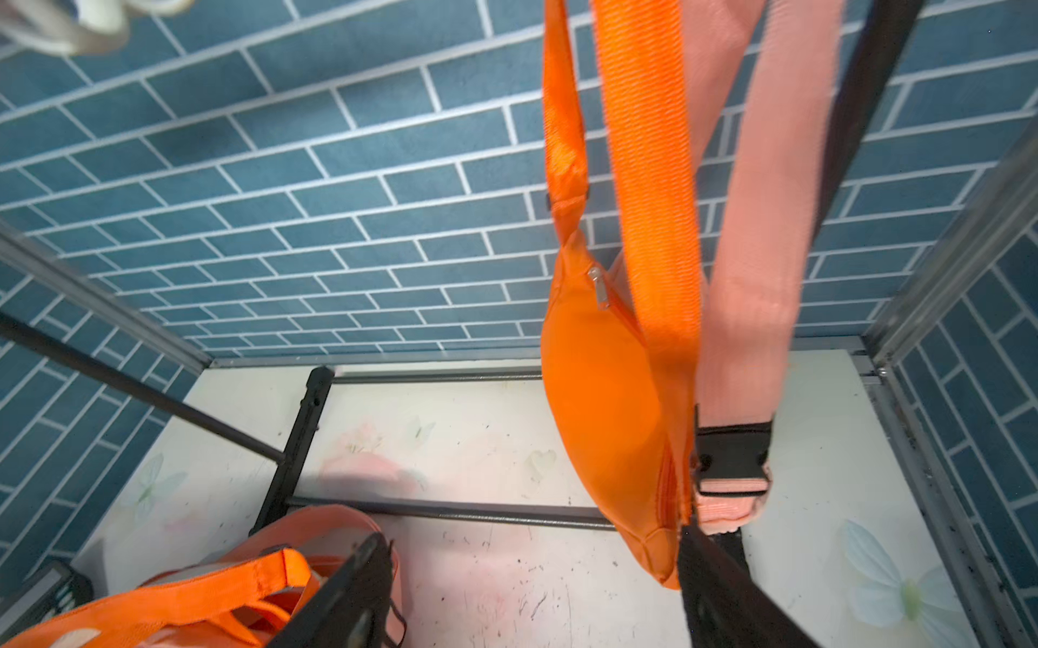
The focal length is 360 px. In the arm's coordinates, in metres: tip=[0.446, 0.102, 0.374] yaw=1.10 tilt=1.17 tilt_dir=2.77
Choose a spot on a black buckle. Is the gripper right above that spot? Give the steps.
Black buckle: pixel (729, 455)
Going straight down, the gripper lands at: (604, 630)
Error right in the image ≈ 0.098 m
Error up in the image ≈ 0.070 m
Image right, in the arm's axes = (cos(yaw), sin(yaw)) = (cos(1.10), sin(1.10)) = (0.454, 0.891)
Image up, in the arm's axes = (-sin(yaw), cos(yaw)) = (-0.891, 0.454)
Move = error right · image right + error up · image up = 0.098 · (0.454, 0.891) + 0.070 · (-0.891, 0.454) = (-0.018, 0.119) m
Goal = tip + move = (0.446, 0.102) + (-0.018, 0.119) = (0.428, 0.221) m
Length of the move = √((-0.018)² + 0.119²) = 0.120 m
Lined up (within 0.02 m)? 0.120 ≥ 0.02, so no
